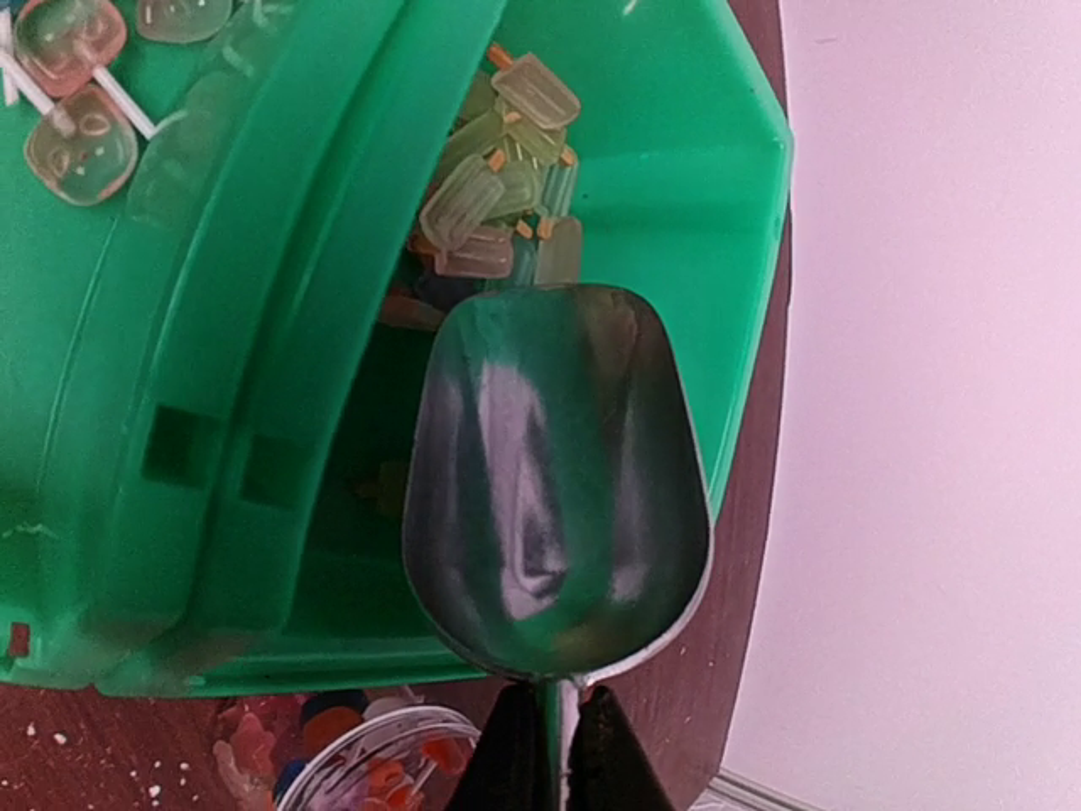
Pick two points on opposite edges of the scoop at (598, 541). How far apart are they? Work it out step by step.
Real size ~ 5.4 cm
Edge pixels: (404, 562), (708, 530)
Size in the image = sqrt((708 - 404)**2 + (562 - 530)**2) = 306 px
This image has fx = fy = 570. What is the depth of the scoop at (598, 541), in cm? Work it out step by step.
Distance = focal length * real size / size in the image = 570 * 5.4 / 306 = 10.1 cm
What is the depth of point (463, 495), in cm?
10.2
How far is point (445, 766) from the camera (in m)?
0.165
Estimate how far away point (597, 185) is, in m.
0.178
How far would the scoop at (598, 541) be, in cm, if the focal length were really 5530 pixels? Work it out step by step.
Distance = focal length * real size / size in the image = 5530 * 5.4 / 306 = 97.6 cm
